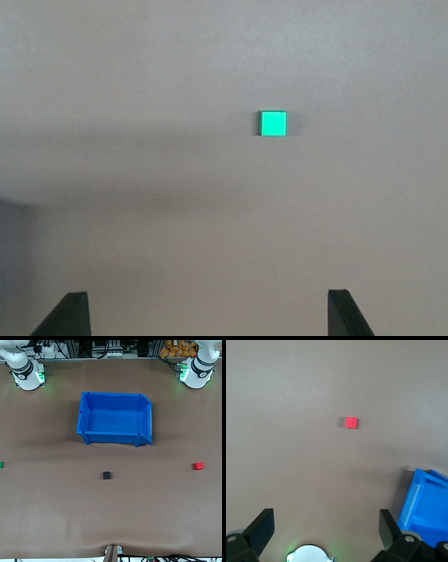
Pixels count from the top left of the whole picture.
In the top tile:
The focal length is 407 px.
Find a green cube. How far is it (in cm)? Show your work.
Position in the image: (274, 124)
Edges: (259, 123), (287, 123)
Apparent size = 287 − 259 = 28 px
Real size ≈ 4.0 cm
Distance from the camera = focal length × real size / apparent size = 407 × 4.0 / 28 = 58.1 cm
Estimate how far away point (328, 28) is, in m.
0.59
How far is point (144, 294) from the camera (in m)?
0.67
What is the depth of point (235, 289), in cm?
66.7
